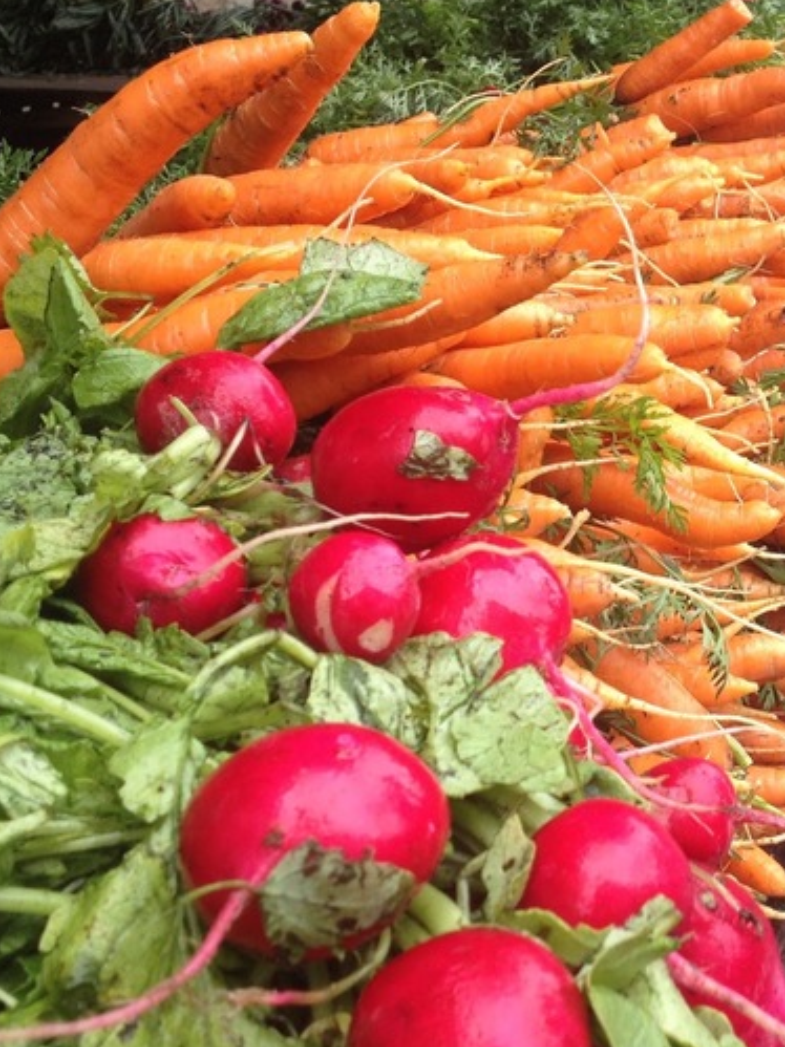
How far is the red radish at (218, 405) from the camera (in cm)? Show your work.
Edge pixels: (134, 416), (296, 416)
Physical span ≈ 3.8 cm
Span in the image = 296 - 134 = 162 px
Focal length ≈ 1720 px
Distance from the camera = focal length × physical span / span in the image = 1720 × 3.8 / 162 = 40.3 cm
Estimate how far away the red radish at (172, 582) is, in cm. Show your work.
Edge pixels: (75, 579), (248, 579)
Physical span ≈ 3.6 cm
Span in the image = 248 - 75 = 173 px
Distance from the camera = focal length × physical span / span in the image = 1720 × 3.6 / 173 = 35.8 cm
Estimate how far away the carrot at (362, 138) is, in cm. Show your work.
Edge pixels: (302, 157), (439, 128)
Physical span ≈ 6.1 cm
Span in the image = √((439 - 302)² + (157 - 128)²) = 140 px
Distance from the camera = focal length × physical span / span in the image = 1720 × 6.1 / 140 = 74.9 cm
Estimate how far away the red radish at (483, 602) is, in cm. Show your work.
Edge pixels: (418, 613), (572, 613)
Physical span ≈ 3.3 cm
Span in the image = 572 - 418 = 154 px
Distance from the camera = focal length × physical span / span in the image = 1720 × 3.3 / 154 = 36.9 cm
